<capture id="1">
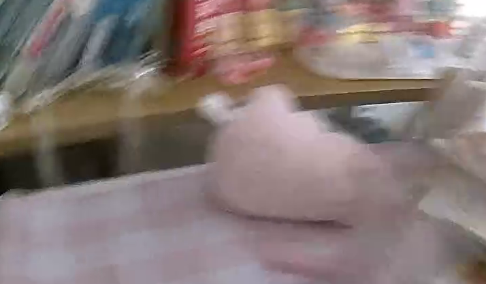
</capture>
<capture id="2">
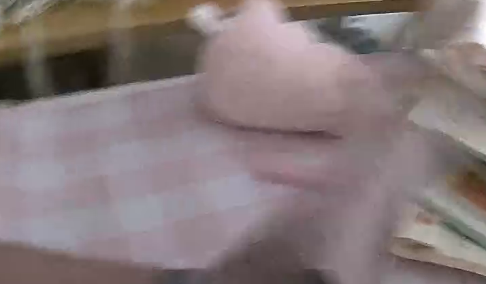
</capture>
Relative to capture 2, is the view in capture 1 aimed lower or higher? higher
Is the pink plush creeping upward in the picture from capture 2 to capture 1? no
